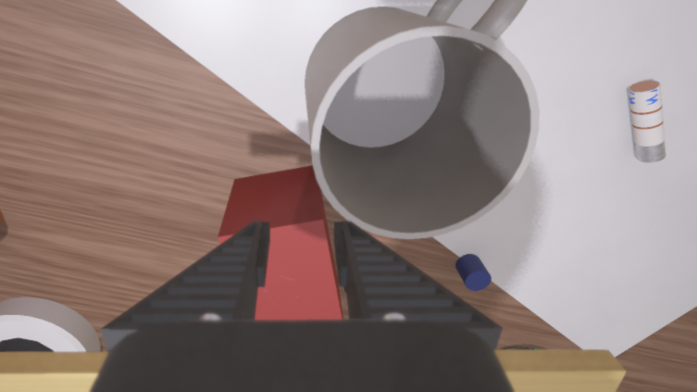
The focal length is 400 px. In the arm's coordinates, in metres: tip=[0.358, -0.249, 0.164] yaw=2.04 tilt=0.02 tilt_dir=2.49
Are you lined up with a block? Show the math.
Block: at (292, 244)
Spot straight below the gripper: (298, 117)
Offset right in the picture ≈ -0.004 m
Offset up in the picture ≈ -0.047 m
Picture right, in the arm's axes = (cos(yaw), sin(yaw)) = (cos(2.04), sin(2.04)) = (-0.452, 0.892)
Picture up, in the arm's axes = (-sin(yaw), cos(yaw)) = (-0.892, -0.452)
Move = offset right * picture right + offset up * picture up = -0.004 * (-0.452, 0.892) + (-0.047) * (-0.892, -0.452) = (0.044, 0.018) m
Target = tip + move = (0.358, -0.249) + (0.044, 0.018) = (0.402, -0.231) m
Distance to move = sqrt(0.044^2 + 0.018^2) = 0.048 m
Lined up (within 0.02 m)? 0.048 >= 0.02, so no
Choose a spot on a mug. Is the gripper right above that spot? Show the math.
Mug: at (424, 107)
Spot straight below the gripper: (298, 117)
Offset right in the picture ≈ 0.075 m
Offset up in the picture ≈ 0.007 m
Picture right, in the arm's axes = (cos(yaw), sin(yaw)) = (cos(2.04), sin(2.04)) = (-0.452, 0.892)
Picture up, in the arm's axes = (-sin(yaw), cos(yaw)) = (-0.892, -0.452)
Move = offset right * picture right + offset up * picture up = 0.075 * (-0.452, 0.892) + 0.007 * (-0.892, -0.452) = (-0.040, 0.064) m
Target = tip + move = (0.358, -0.249) + (-0.040, 0.064) = (0.318, -0.185) m
Distance to move = sqrt((-0.040)^2 + 0.064^2) = 0.075 m
Lined up (within 0.02 m)? 0.075 >= 0.02, so no
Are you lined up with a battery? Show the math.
Battery: at (647, 120)
Spot straight below the gripper: (298, 117)
Offset right in the picture ≈ 0.206 m
Offset up in the picture ≈ 0.001 m
Picture right, in the arm's axes = (cos(yaw), sin(yaw)) = (cos(2.04), sin(2.04)) = (-0.452, 0.892)
Picture up, in the arm's axes = (-sin(yaw), cos(yaw)) = (-0.892, -0.452)
Move = offset right * picture right + offset up * picture up = 0.206 * (-0.452, 0.892) + 0.001 * (-0.892, -0.452) = (-0.094, 0.183) m
Target = tip + move = (0.358, -0.249) + (-0.094, 0.183) = (0.264, -0.066) m
Distance to move = sqrt((-0.094)^2 + 0.183^2) = 0.206 m
Lined up (within 0.02 m)? 0.206 >= 0.02, so no
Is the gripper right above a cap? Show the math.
Cap: at (473, 271)
Spot straight below the gripper: (298, 117)
Offset right in the picture ≈ 0.121 m
Offset up in the picture ≈ -0.106 m
Picture right, in the arm's axes = (cos(yaw), sin(yaw)) = (cos(2.04), sin(2.04)) = (-0.452, 0.892)
Picture up, in the arm's axes = (-sin(yaw), cos(yaw)) = (-0.892, -0.452)
Move = offset right * picture right + offset up * picture up = 0.121 * (-0.452, 0.892) + (-0.106) * (-0.892, -0.452) = (0.040, 0.156) m
Target = tip + move = (0.358, -0.249) + (0.040, 0.156) = (0.398, -0.093) m
Distance to move = sqrt(0.040^2 + 0.156^2) = 0.161 m
Lined up (within 0.02 m)? 0.161 >= 0.02, so no
